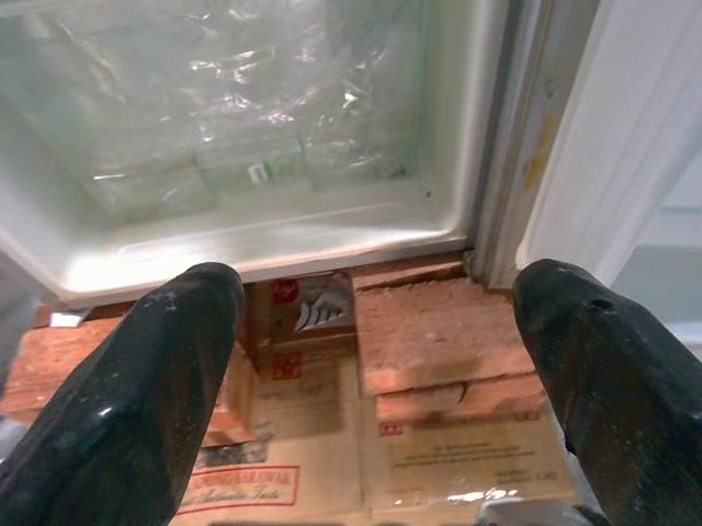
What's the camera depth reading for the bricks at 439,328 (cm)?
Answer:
42.4
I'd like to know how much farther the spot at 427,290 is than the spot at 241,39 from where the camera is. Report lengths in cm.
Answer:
8.5
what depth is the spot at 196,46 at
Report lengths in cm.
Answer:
36.3
